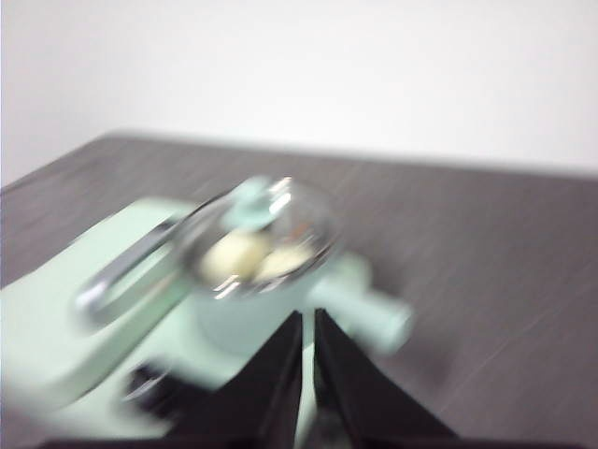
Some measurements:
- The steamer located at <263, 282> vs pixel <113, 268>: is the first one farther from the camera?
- nope
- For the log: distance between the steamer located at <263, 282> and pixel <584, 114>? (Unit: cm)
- 59.4 centimeters
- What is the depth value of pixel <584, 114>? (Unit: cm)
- 64.7 centimeters
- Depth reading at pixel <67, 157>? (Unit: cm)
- 96.7 centimeters
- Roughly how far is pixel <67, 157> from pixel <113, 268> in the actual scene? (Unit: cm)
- 70.0 centimeters
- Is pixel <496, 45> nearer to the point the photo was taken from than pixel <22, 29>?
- yep
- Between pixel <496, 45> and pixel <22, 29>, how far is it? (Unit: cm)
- 106.1 centimeters
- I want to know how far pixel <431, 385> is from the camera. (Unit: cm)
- 40.6 centimeters
